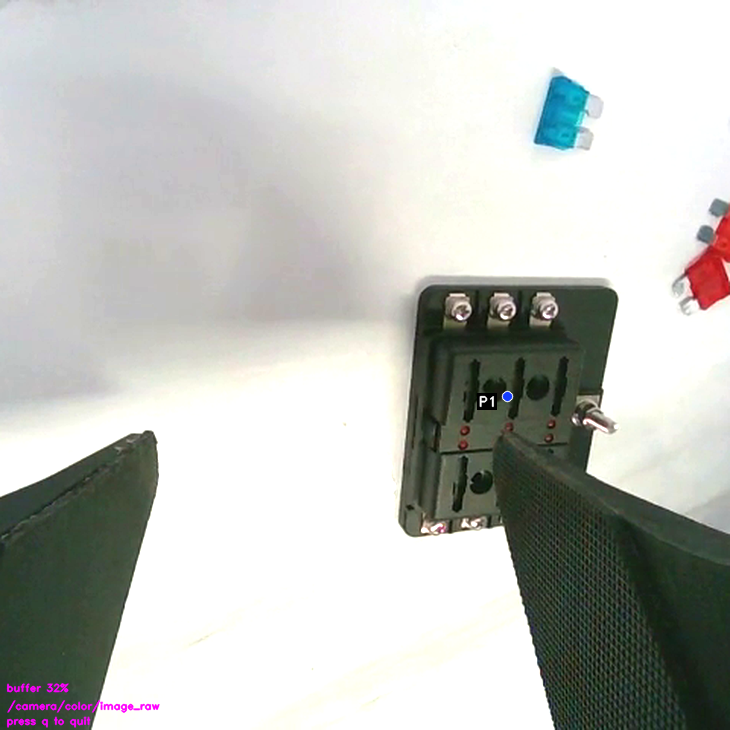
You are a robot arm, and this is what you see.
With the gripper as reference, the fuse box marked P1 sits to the right.
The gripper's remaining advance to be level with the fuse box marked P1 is 2.5 cm.
